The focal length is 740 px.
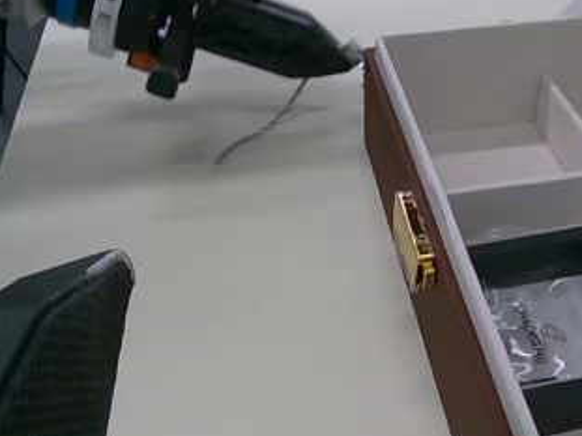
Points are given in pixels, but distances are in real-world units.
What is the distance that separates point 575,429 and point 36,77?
0.335 metres

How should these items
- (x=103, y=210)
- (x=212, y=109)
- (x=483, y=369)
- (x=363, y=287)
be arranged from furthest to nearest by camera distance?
(x=212, y=109) → (x=103, y=210) → (x=363, y=287) → (x=483, y=369)

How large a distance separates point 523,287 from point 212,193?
144mm

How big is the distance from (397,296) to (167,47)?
0.149m

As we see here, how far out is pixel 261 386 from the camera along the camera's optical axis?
0.255 metres

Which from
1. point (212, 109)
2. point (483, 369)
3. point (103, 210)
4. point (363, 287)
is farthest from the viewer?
point (212, 109)

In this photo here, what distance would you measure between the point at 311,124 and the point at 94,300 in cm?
28.6

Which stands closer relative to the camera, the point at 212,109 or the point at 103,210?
the point at 103,210

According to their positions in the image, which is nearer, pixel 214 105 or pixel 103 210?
pixel 103 210

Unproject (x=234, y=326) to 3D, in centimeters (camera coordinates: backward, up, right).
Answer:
(-27.6, -4.1, -2.1)

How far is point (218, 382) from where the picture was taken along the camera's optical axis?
0.258m

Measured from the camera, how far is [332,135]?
0.359m

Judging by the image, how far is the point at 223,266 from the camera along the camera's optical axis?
0.299 metres

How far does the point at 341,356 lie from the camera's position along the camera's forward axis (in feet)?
0.860

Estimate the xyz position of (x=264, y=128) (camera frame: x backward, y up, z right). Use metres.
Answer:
(-0.366, 0.045, -0.013)

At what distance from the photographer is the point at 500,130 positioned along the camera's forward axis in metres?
0.334

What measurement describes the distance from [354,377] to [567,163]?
140 mm

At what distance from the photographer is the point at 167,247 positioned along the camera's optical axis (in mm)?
310

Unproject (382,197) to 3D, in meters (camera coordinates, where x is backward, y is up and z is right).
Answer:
(-0.315, 0.009, 0.040)

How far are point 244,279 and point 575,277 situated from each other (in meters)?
0.127

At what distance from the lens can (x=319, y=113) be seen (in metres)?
0.373

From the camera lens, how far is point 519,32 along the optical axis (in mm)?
315

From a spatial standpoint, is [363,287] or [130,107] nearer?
[363,287]
